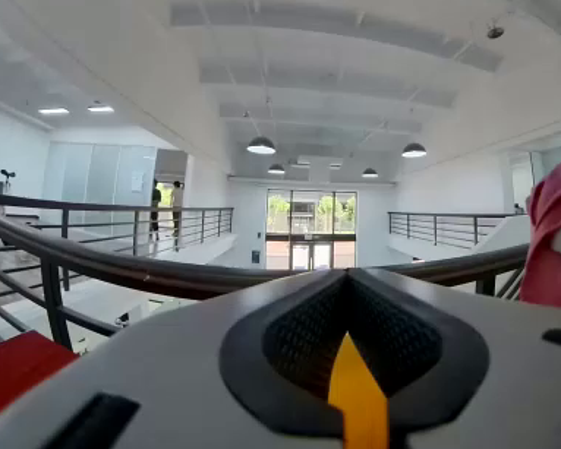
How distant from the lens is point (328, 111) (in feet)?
13.372

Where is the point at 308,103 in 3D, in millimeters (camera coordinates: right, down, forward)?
(460, -2359, 3871)

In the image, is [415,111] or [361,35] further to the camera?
[415,111]

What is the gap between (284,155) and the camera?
6.043 metres

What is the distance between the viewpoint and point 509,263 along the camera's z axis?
0.497m

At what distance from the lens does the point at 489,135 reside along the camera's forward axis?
8.081 feet

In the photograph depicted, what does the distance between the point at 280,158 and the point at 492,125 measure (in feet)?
17.103

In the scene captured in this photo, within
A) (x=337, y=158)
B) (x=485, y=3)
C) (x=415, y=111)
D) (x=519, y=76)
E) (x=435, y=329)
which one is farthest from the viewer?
(x=337, y=158)

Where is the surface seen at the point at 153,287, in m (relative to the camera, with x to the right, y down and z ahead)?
(-0.304, 0.158, 0.536)

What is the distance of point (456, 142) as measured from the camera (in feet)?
10.773

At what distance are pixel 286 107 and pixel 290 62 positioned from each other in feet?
4.088

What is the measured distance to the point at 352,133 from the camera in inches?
187.64

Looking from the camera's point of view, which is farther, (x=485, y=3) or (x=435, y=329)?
(x=485, y=3)

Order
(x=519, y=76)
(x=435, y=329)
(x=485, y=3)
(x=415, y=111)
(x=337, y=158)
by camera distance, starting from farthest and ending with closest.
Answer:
(x=337, y=158)
(x=415, y=111)
(x=519, y=76)
(x=485, y=3)
(x=435, y=329)

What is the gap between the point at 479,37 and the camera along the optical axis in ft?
4.687

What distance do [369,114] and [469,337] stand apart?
4845 mm

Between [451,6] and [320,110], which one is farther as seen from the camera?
[320,110]

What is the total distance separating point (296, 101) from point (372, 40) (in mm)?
2049

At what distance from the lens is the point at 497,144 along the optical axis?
7.697 feet

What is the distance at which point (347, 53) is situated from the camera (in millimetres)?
2476

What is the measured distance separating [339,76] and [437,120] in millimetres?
2617

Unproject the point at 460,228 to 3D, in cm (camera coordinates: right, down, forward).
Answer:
(365.0, 30.4, 367.6)

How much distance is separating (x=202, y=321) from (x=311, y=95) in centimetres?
430.8
